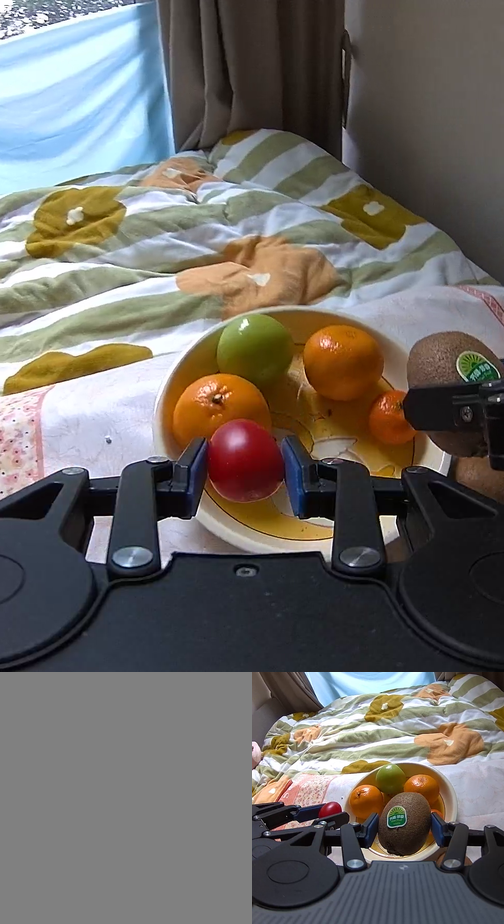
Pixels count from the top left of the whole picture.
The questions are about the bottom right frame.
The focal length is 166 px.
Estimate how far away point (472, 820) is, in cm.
24.8
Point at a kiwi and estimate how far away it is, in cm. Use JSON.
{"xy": [404, 823], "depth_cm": 11.8}
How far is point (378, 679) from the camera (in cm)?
125.5
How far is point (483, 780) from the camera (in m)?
0.29
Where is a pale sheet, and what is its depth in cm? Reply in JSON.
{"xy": [500, 795], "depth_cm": 26.0}
